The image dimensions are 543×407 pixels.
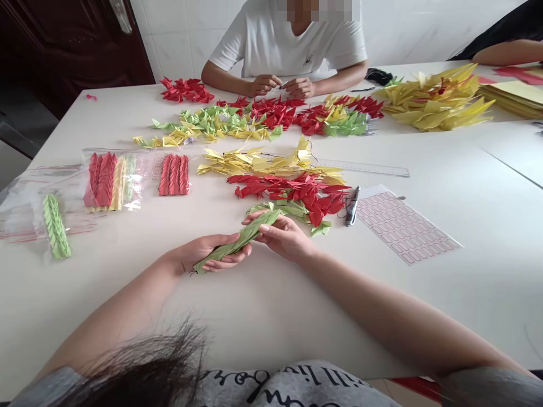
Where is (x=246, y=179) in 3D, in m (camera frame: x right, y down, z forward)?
(-0.057, -0.073, 0.412)

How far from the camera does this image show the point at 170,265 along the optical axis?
0.246 metres

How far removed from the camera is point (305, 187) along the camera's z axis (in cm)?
42.0

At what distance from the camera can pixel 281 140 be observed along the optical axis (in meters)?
0.564

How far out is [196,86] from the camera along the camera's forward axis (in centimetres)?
68.1

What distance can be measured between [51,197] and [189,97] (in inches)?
26.29

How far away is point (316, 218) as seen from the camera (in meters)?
0.386

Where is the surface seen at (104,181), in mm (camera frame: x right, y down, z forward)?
(-348, -64, 291)

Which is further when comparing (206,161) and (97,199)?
(206,161)

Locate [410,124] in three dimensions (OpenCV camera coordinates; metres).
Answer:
(0.392, -0.318, 0.718)

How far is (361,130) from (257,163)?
365 mm

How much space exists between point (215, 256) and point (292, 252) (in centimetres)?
12.2

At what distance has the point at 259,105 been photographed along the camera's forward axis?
62.8cm

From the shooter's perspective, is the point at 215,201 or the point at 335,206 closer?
the point at 215,201

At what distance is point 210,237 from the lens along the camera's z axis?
0.256m

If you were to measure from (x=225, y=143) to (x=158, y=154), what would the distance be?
0.200 m

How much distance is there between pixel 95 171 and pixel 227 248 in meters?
0.366

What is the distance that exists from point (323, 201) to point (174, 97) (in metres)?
0.739

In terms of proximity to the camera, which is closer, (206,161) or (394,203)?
(206,161)

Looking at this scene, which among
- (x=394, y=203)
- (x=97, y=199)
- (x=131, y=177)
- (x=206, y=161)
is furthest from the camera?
(x=394, y=203)

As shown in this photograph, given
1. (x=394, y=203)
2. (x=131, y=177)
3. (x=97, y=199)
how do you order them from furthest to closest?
(x=394, y=203) → (x=131, y=177) → (x=97, y=199)

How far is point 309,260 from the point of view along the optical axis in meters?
0.311

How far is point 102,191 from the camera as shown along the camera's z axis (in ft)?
0.923
